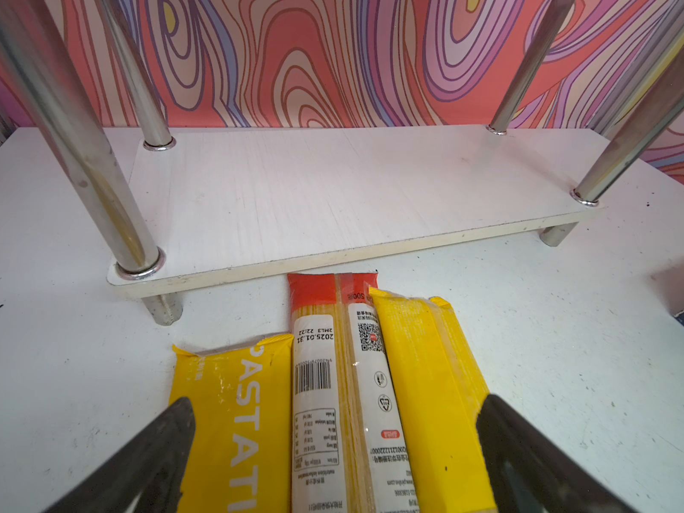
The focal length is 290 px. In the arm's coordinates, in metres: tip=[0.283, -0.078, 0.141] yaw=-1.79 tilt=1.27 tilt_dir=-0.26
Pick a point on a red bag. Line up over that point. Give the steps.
Red bag: at (321, 355)
Spot straight below the gripper: (309, 482)
Gap right in the image: about 0.004 m
Gap up in the image: about 0.073 m
Image right, in the arm's axes = (cos(yaw), sin(yaw)) = (cos(-1.79), sin(-1.79)) = (-0.217, -0.976)
Image up, in the arm's axes = (-sin(yaw), cos(yaw)) = (0.976, -0.217)
Move = gap right * image right + gap up * image up = 0.004 * (-0.217, -0.976) + 0.073 * (0.976, -0.217) = (0.070, -0.020) m
Goal = tip + move = (0.283, -0.078) + (0.070, -0.020) = (0.353, -0.098) m
Length of the move = sqrt(0.070^2 + (-0.020)^2) = 0.073 m
Lined up to begin with (within 0.02 m)? 0.073 >= 0.02, so no
